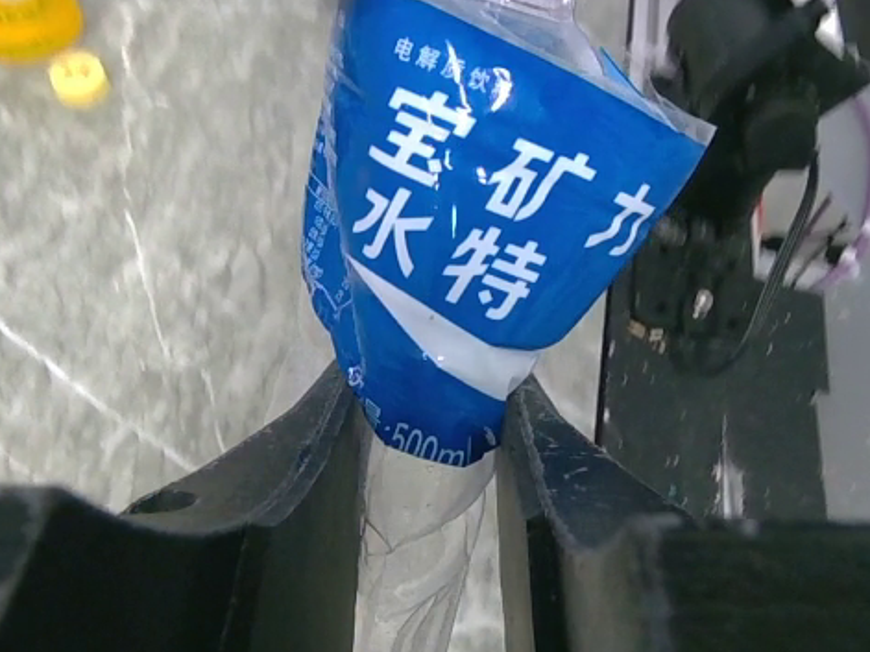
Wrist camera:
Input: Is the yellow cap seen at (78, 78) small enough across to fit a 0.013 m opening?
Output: no
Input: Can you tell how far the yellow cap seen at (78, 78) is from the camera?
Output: Roughly 418 mm.
